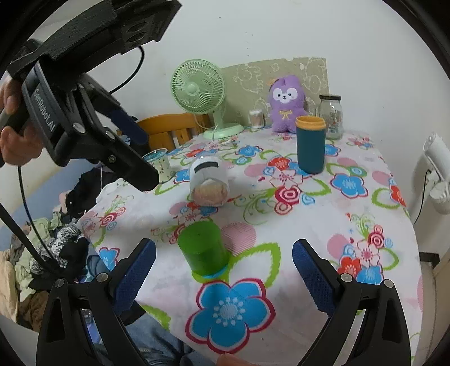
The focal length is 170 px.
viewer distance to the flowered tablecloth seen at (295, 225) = 23 cm.
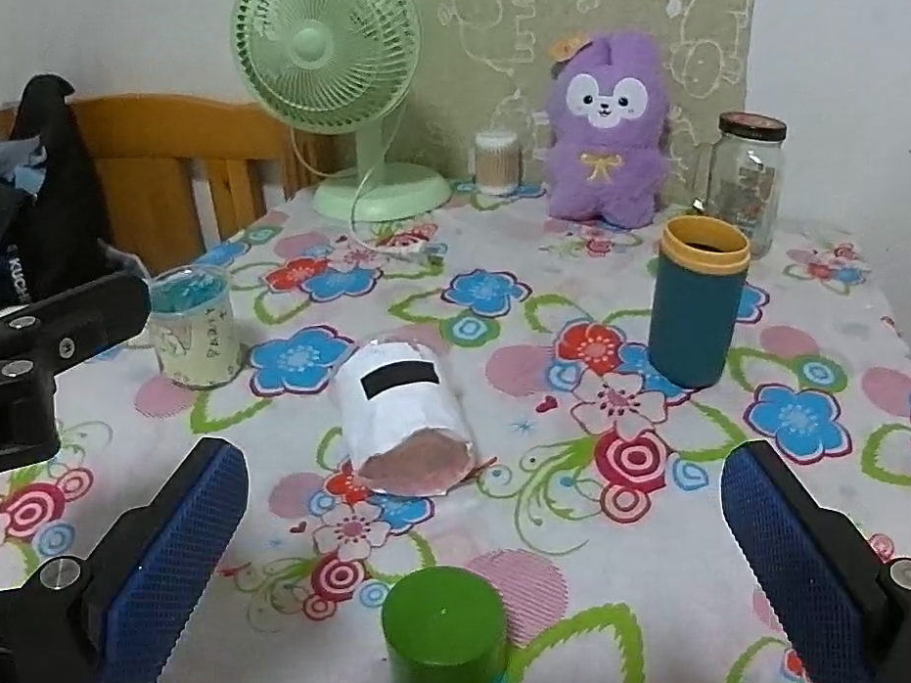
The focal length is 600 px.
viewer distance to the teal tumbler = 38 cm.
